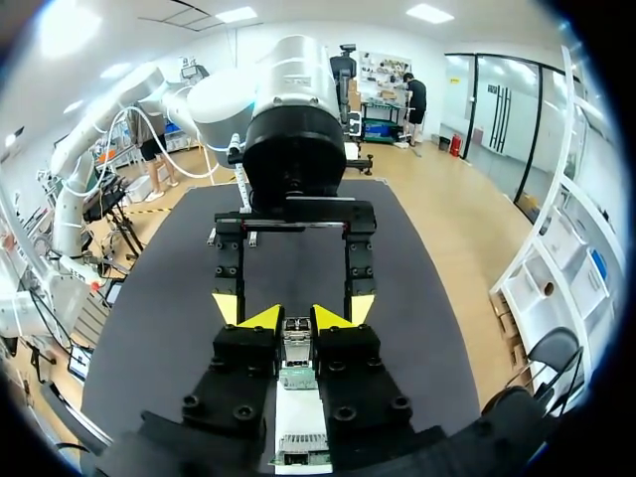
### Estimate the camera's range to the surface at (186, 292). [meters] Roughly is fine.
around 0.34 m

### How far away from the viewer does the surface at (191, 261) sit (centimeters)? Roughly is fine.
around 40 cm

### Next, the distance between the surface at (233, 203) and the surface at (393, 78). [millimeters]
around 4157 mm

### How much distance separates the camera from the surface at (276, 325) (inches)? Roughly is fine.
around 4 in

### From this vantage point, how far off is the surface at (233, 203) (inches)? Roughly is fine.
around 22 in

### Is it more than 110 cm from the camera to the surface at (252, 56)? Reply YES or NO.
YES

